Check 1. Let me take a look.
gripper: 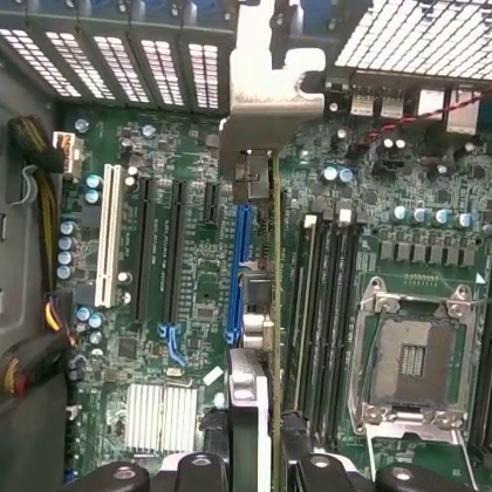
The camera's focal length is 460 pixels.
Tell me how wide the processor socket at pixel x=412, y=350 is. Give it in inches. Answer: 3.1
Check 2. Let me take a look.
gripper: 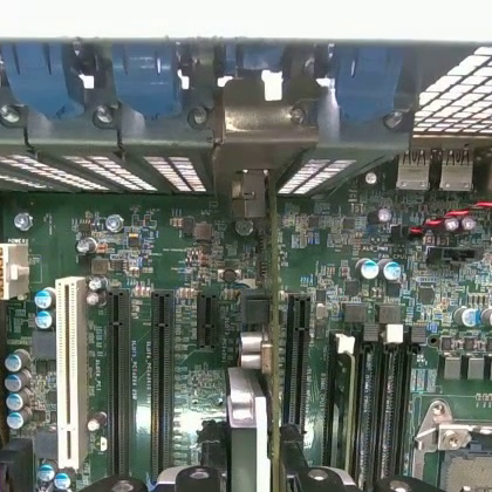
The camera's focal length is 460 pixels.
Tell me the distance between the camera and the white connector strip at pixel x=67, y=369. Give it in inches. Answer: 8.1
